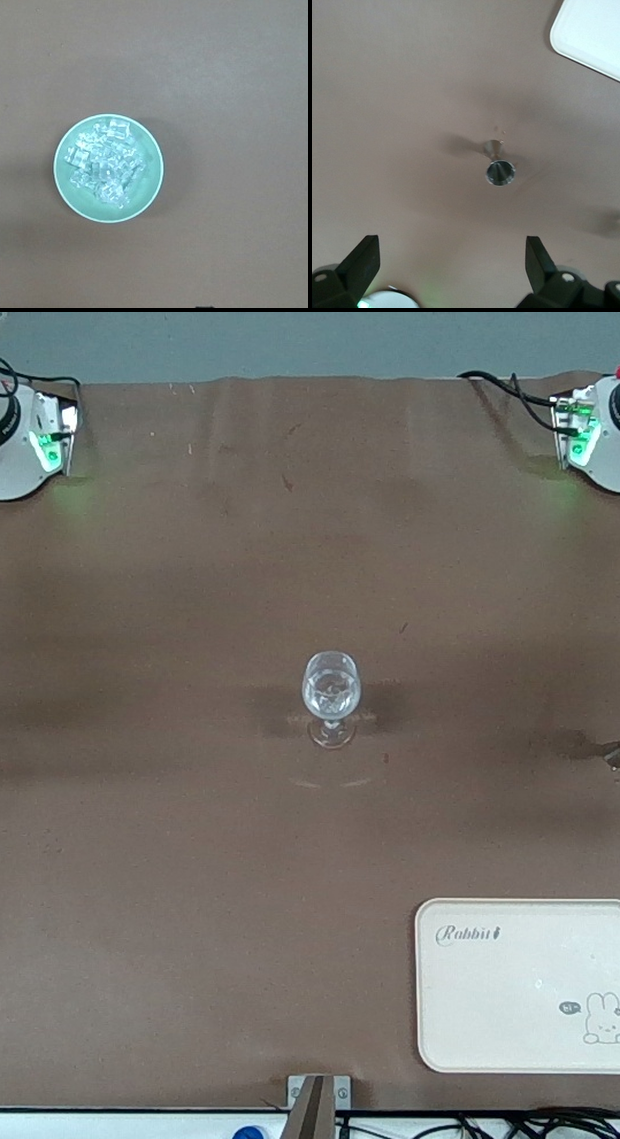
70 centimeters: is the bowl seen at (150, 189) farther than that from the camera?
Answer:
no
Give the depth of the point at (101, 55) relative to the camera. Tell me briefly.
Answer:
Roughly 53.0 centimeters from the viewpoint.
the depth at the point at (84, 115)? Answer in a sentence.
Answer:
It's 53.7 centimeters away.
